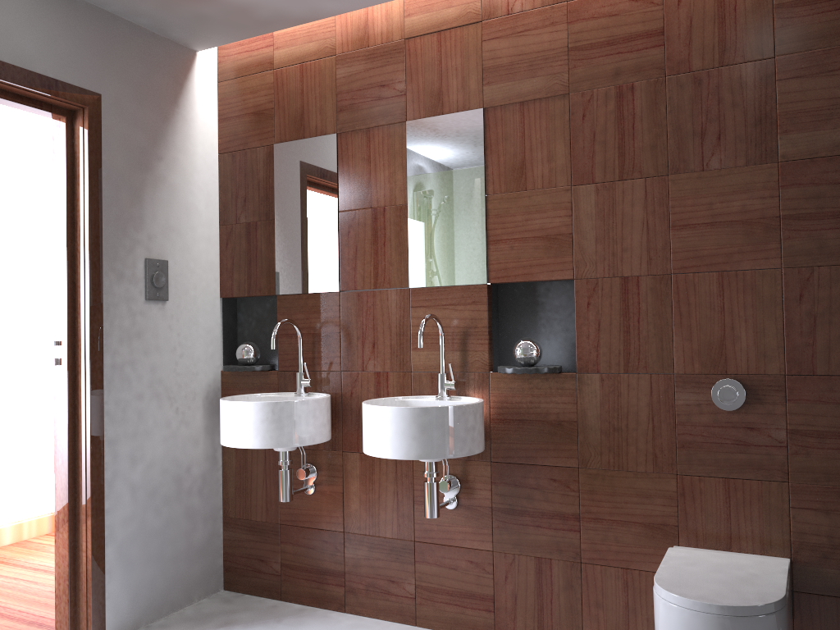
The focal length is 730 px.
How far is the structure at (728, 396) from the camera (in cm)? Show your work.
Edges: (711, 394), (745, 394)
Actual size ≈ 10.6 cm
Size in the image = 745 - 711 = 34 px
Depth = focal length × actual size / size in the image = 730 × 10.6 / 34 = 227.6 cm
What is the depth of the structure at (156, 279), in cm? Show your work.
Edges: (156, 259), (156, 300)
Actual size ≈ 16.3 cm
Size in the image = 300 - 259 = 41 px
Depth = focal length × actual size / size in the image = 730 × 16.3 / 41 = 290.2 cm
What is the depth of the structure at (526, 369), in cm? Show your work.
Edges: (497, 369), (562, 369)
Actual size ≈ 22.6 cm
Size in the image = 562 - 497 = 65 px
Depth = focal length × actual size / size in the image = 730 × 22.6 / 65 = 253.8 cm
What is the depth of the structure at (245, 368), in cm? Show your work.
Edges: (222, 368), (275, 367)
Actual size ≈ 22.9 cm
Size in the image = √((275 - 222)² + (368 - 367)²) = 53 px
Depth = focal length × actual size / size in the image = 730 × 22.9 / 53 = 315.4 cm
